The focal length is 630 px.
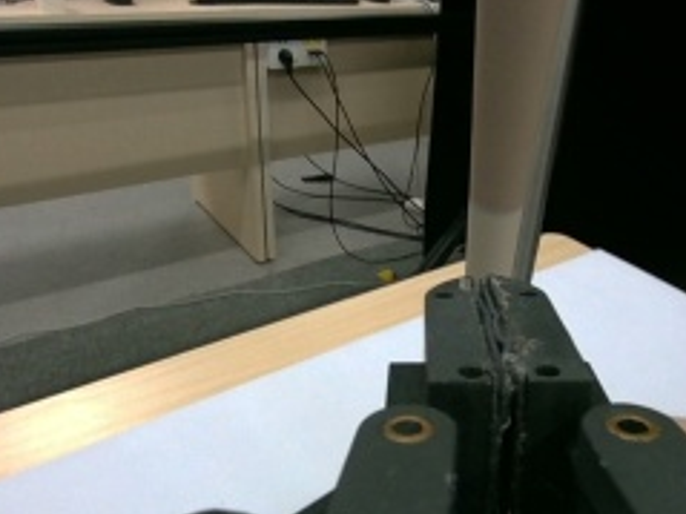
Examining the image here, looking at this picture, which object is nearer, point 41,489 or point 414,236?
point 41,489

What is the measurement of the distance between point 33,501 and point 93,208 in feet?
7.241

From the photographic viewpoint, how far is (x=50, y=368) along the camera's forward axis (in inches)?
65.04

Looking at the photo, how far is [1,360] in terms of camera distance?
168.5 centimetres

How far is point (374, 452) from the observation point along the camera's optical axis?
2.59 inches

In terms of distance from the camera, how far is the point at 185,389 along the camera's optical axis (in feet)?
1.766

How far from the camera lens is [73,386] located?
1.593m

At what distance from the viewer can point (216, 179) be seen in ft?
7.292

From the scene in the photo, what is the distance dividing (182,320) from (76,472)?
55.91 inches

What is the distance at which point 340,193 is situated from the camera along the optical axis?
8.339 ft

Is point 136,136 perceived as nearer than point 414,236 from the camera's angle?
Yes

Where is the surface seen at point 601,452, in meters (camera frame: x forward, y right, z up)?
(0.063, 0.028, -0.021)

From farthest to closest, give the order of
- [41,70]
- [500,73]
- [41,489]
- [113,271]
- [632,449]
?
[113,271] > [41,70] > [41,489] > [500,73] > [632,449]

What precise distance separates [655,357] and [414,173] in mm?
1763

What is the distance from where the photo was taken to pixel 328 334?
60.2 centimetres

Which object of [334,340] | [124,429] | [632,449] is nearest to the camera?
[632,449]

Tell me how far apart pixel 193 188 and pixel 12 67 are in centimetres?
102.2

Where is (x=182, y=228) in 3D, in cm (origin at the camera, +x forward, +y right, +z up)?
(235.4, -56.7, 10.1)

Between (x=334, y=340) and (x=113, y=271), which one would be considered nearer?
(x=334, y=340)

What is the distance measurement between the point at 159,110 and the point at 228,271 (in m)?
0.574

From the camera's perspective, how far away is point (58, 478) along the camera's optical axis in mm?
438

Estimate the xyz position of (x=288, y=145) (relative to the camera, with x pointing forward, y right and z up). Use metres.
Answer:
(1.924, -0.155, 0.333)

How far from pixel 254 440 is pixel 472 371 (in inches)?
16.04
